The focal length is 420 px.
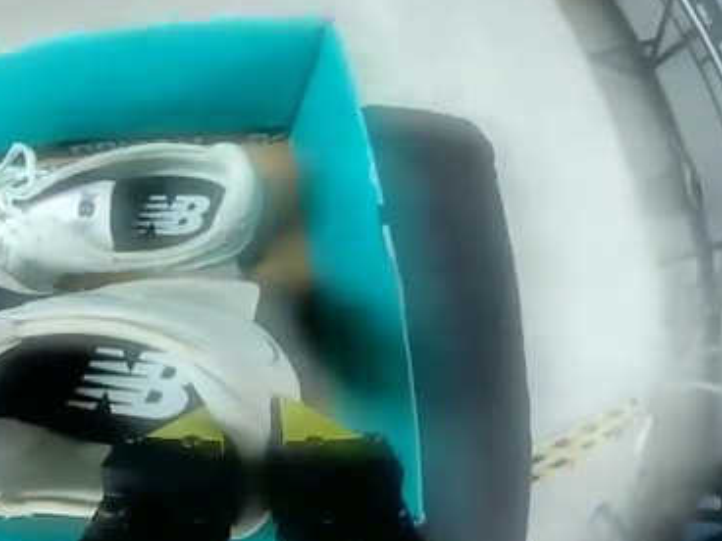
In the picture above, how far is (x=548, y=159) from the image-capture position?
4.976ft

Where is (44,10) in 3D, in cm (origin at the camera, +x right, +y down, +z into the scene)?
(-109.1, -96.4, 94.9)

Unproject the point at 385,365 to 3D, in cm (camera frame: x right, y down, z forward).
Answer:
(1.4, 5.0, 21.5)

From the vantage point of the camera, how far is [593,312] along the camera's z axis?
1487mm

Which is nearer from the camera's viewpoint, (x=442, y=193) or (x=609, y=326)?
(x=442, y=193)

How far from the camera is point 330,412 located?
12.72 inches

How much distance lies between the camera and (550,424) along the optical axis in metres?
1.350

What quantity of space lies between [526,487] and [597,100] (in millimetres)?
2003

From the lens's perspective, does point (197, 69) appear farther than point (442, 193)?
No

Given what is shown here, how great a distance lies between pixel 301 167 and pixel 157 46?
15.5 centimetres

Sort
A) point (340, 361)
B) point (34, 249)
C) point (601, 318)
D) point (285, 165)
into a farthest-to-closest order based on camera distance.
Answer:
point (601, 318) → point (285, 165) → point (340, 361) → point (34, 249)

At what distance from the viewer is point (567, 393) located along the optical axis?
1.394 m

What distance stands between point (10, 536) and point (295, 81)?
0.337 metres

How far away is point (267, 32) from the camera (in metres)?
0.204

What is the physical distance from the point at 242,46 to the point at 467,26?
1.681 metres

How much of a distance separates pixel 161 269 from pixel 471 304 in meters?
0.282

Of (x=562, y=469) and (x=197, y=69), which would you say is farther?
(x=562, y=469)

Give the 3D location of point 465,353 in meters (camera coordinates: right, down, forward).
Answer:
(0.103, 0.079, 0.383)

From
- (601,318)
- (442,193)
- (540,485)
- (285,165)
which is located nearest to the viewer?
(285,165)

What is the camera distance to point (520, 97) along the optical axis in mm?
1532

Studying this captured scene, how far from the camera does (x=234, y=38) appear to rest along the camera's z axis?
0.666 ft

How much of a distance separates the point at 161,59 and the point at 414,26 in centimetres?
151.4

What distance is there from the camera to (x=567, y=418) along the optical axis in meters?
1.383
